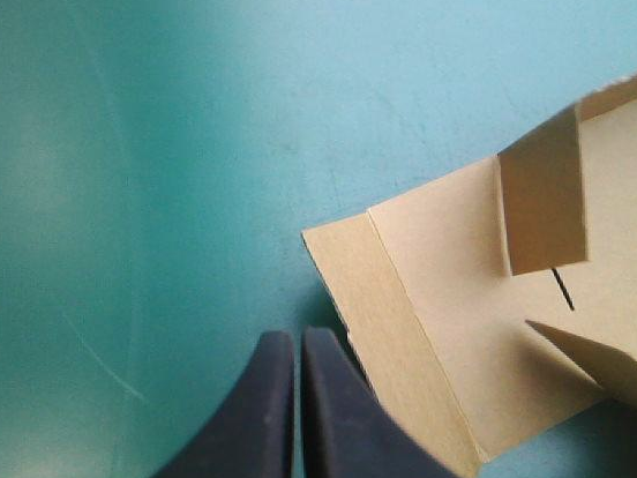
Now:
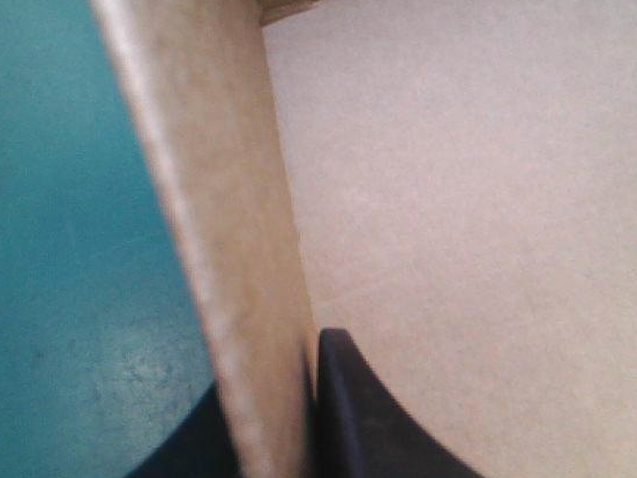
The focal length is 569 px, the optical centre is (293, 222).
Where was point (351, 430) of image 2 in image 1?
on the gripper
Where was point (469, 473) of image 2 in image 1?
on the gripper
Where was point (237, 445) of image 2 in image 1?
on the gripper
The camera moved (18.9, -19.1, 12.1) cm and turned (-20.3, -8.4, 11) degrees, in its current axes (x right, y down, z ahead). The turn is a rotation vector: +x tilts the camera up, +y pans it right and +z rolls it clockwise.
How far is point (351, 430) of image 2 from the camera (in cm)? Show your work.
Match in image 1: it moves with the camera, so can't triangulate
Estimated depth ≈ 7.9 cm
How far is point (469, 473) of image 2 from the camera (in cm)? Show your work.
Match in image 1: it moves with the camera, so can't triangulate
Estimated depth ≈ 6.9 cm
